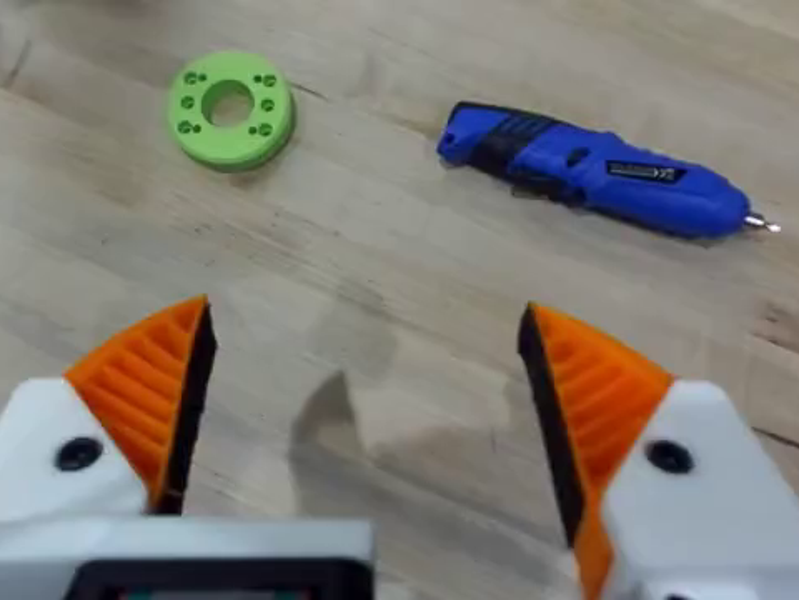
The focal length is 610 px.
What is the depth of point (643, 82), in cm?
45.0
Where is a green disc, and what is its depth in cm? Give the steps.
Pixel: (238, 147)
Endpoints: (168, 111), (293, 111)
Apparent size = 293 - 168 = 125 px
True size ≈ 8.9 cm
Distance from the camera = focal length × true size / apparent size = 610 × 8.9 / 125 = 43.4 cm
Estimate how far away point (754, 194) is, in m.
0.430
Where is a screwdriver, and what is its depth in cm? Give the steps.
Pixel: (566, 164)
Endpoints: (444, 128), (766, 219)
Apparent size = √((766 - 444)² + (219 - 128)²) = 335 px
True size ≈ 22.6 cm
Distance from the camera = focal length × true size / apparent size = 610 × 22.6 / 335 = 41.2 cm
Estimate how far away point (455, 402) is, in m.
0.406
